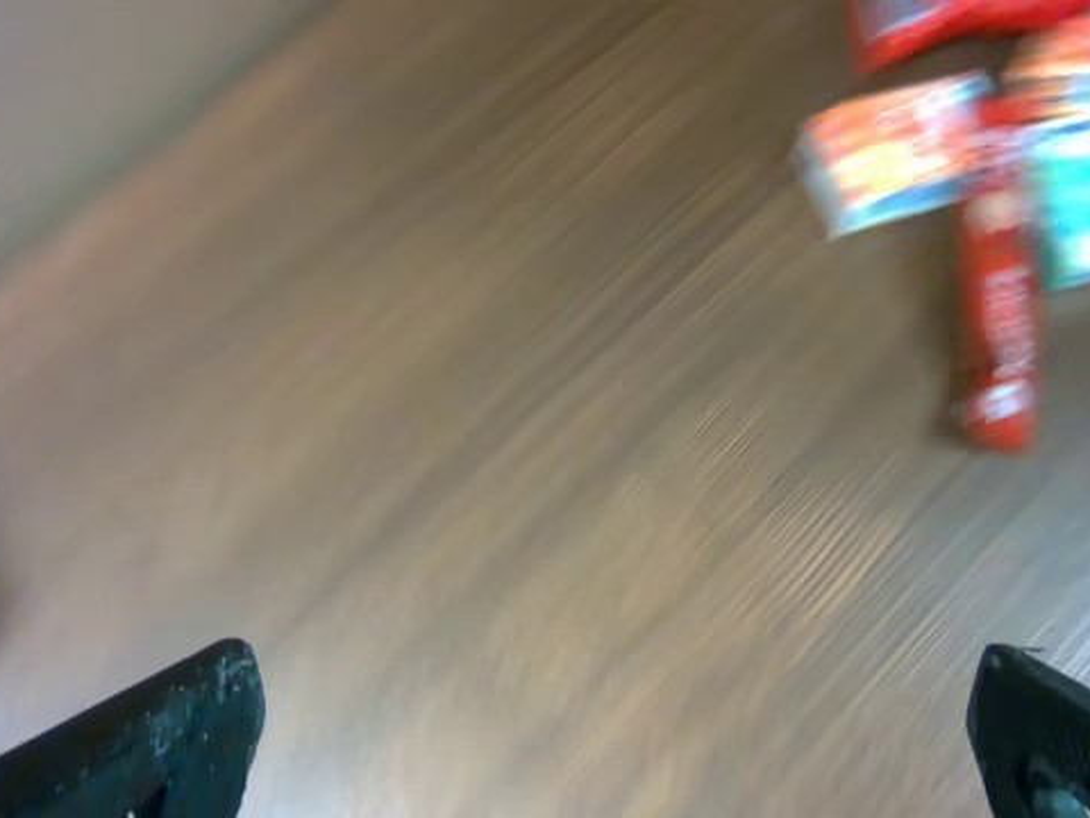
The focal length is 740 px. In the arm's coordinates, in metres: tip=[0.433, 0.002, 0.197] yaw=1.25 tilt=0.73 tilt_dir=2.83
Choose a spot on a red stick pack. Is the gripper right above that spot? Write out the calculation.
Red stick pack: at (998, 271)
Spot straight below the gripper: (620, 651)
Offset right in the image ≈ 0.162 m
Offset up in the image ≈ 0.156 m
Image right, in the arm's axes = (cos(yaw), sin(yaw)) = (cos(1.25), sin(1.25)) = (0.315, 0.949)
Image up, in the arm's axes = (-sin(yaw), cos(yaw)) = (-0.949, 0.315)
Move = offset right × image right + offset up × image up = 0.162 × (0.315, 0.949) + 0.156 × (-0.949, 0.315) = (-0.097, 0.203) m
New position = tip + move = (0.433, 0.002) + (-0.097, 0.203) = (0.336, 0.205) m
Distance to move = √((-0.097)² + 0.203²) = 0.225 m
Lined up (within 0.02 m)? 0.225 ≥ 0.02, so no
